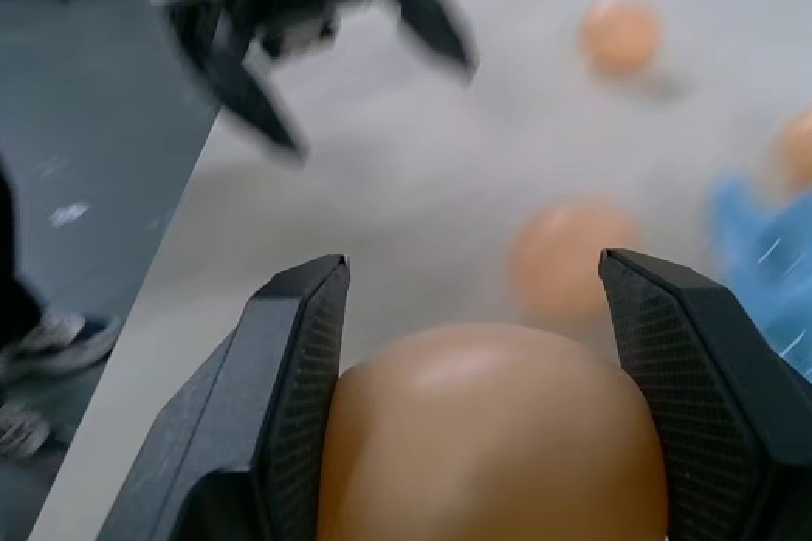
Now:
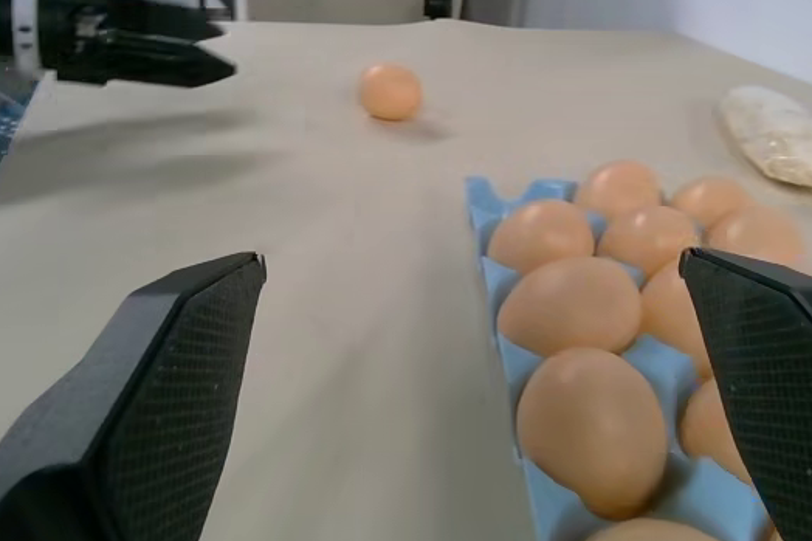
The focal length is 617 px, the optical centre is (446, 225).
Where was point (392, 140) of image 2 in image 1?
[617, 101]
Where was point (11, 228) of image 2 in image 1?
[217, 212]
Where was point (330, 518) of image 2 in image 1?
out of view
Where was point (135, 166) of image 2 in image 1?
[335, 137]
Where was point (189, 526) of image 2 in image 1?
on the gripper
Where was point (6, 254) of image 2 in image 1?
[209, 244]
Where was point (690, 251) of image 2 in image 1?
on the gripper
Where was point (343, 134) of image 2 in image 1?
[558, 93]
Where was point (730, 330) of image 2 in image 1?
on the gripper
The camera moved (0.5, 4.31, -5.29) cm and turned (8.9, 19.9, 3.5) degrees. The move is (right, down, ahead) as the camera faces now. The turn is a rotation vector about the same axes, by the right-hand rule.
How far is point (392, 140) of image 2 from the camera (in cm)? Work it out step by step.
Match in image 1: (617, 101)
Lens distortion: small
Corrected for the turn = (617, 101) rotated by (-8.9, -19.9, -3.5) degrees = (392, 198)
Parallax in y = 198 - 140 = 58 px
Pixels from centre = 198 - 225 = -27 px
Depth = (focal length * move down - pixels from centre * move ahead) / parallax = (617 * 4.31 - (-27) * (-5.29)) / 58 = (2659.27 - 142.83) / 58 = 2516.44 / 58 = 43.4 cm
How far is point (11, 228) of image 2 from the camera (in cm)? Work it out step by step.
Match in image 1: (217, 212)
Lens distortion: small
Corrected for the turn = (217, 212) rotated by (-8.9, -19.9, -3.5) degrees = (-79, 343)
Parallax in y = 343 - 228 = 115 px
Pixels from centre = 343 - 225 = 118 px
Depth = (focal length * move down - pixels from centre * move ahead) / parallax = (617 * 4.31 - 118 * (-5.29)) / 115 = (2659.27 - (-624.22)) / 115 = 3283.49 / 115 = 28.6 cm
